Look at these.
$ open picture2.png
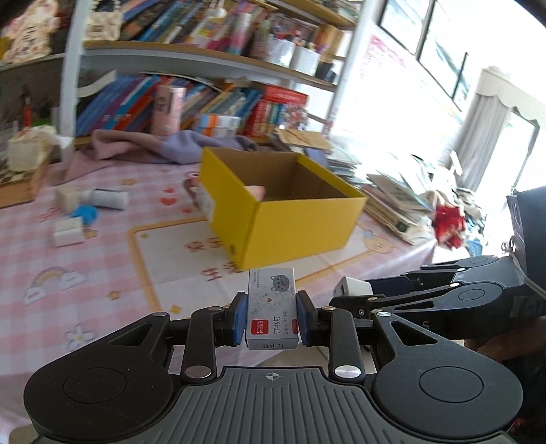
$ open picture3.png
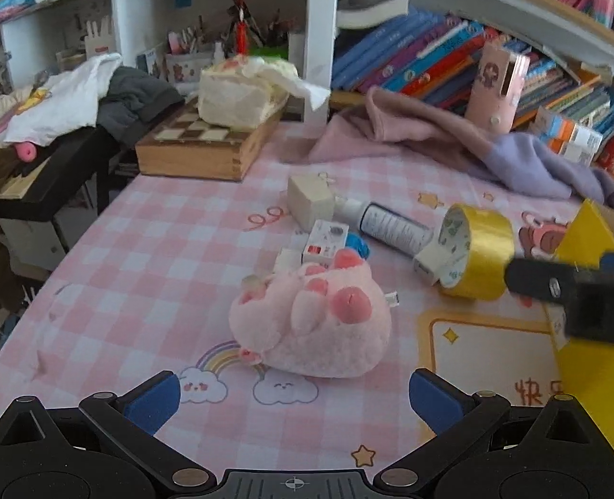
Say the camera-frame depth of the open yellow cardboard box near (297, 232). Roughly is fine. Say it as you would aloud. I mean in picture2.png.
Thirty-nine centimetres.
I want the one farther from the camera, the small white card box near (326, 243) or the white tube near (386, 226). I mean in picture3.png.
The white tube.
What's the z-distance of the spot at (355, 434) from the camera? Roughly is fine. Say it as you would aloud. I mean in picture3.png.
Twenty-two centimetres.
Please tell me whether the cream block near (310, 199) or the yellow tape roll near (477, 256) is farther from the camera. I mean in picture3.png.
The cream block.
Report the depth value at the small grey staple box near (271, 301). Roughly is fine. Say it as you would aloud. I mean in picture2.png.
Thirteen centimetres.
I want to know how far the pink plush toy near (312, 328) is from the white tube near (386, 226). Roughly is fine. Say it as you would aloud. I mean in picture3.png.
Seventeen centimetres.
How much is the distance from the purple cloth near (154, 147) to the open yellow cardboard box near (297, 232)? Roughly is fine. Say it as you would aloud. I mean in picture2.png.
Forty-five centimetres.
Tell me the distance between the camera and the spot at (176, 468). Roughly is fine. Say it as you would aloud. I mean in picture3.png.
Six centimetres.
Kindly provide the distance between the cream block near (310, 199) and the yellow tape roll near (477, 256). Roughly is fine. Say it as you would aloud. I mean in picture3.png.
Seventeen centimetres.
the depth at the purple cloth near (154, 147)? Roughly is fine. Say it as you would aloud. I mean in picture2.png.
Fifty-eight centimetres.
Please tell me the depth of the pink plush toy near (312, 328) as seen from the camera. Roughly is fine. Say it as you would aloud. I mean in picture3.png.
Twenty-one centimetres.
